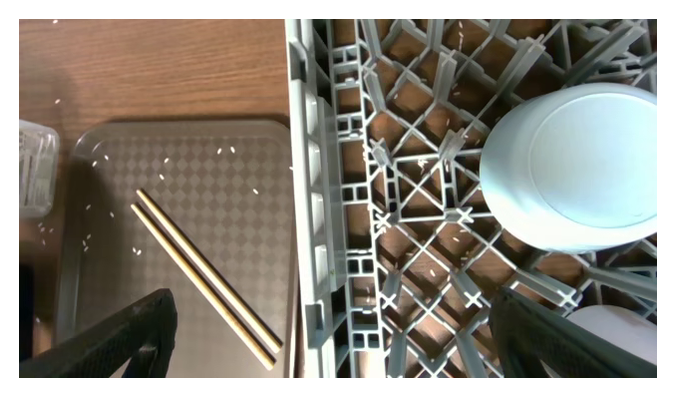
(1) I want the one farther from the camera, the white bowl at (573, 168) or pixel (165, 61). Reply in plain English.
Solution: Between the white bowl at (573, 168) and pixel (165, 61), the object deeper in the scene is pixel (165, 61).
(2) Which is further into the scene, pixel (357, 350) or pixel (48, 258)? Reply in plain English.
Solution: In this photo, of pixel (357, 350) and pixel (48, 258), the more distant one is pixel (48, 258).
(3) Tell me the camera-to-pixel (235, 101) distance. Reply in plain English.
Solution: Pixel (235, 101) is at a depth of 355 millimetres.
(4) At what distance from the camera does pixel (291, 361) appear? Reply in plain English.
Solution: The range from the camera to pixel (291, 361) is 318 millimetres.
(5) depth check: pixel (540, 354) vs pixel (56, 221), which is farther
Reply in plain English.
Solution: From the camera's viewpoint, the farther of pixel (540, 354) and pixel (56, 221) is pixel (56, 221).
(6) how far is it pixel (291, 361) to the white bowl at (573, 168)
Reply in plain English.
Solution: Measured point to point, pixel (291, 361) and the white bowl at (573, 168) are 288 millimetres apart.
